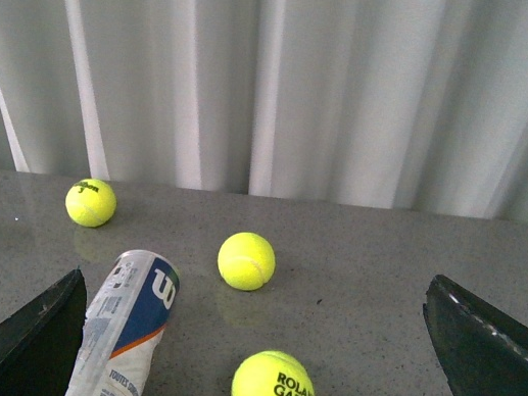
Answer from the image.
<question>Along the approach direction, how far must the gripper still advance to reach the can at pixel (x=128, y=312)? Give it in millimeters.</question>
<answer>175 mm</answer>
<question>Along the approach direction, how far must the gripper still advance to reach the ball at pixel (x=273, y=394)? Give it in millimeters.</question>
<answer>119 mm</answer>
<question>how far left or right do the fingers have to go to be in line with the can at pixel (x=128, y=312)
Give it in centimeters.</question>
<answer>left: 8.4 cm</answer>
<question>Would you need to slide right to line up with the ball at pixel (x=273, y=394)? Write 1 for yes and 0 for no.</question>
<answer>1</answer>
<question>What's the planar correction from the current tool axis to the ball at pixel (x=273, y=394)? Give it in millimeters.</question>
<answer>right: 36 mm and down: 226 mm</answer>
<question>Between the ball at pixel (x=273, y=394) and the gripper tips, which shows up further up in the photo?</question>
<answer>the gripper tips</answer>
